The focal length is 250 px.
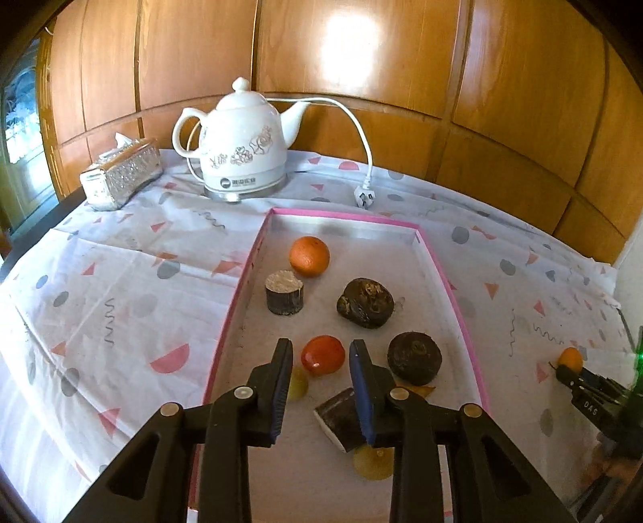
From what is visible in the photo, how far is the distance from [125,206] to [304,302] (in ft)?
1.369

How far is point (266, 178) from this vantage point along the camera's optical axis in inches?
14.16

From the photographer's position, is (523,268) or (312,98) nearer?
(523,268)

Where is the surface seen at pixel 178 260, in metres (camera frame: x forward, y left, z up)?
(0.253, 0.163, 0.023)

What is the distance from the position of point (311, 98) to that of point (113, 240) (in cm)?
41.9

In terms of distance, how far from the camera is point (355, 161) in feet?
1.491

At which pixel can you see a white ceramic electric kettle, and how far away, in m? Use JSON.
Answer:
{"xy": [240, 148], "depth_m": 0.305}

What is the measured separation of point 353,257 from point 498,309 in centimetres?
19.7

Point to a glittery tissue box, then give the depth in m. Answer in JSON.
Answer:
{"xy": [120, 174], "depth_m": 0.326}

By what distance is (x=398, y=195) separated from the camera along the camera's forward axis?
1.367 feet

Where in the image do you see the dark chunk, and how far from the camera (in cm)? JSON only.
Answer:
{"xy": [340, 421], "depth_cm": 11.8}

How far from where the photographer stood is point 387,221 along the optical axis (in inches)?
11.45

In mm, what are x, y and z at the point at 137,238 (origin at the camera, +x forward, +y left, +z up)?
(284, 263, 60)

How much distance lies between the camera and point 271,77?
1.183 feet

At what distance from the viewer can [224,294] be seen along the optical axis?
0.737 ft

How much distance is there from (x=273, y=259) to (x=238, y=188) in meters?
0.169

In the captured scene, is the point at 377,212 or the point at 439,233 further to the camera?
the point at 377,212

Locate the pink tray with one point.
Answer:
(449, 281)

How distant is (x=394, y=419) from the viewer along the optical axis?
6.6 centimetres

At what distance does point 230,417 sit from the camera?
0.197 ft

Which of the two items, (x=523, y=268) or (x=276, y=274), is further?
(x=523, y=268)
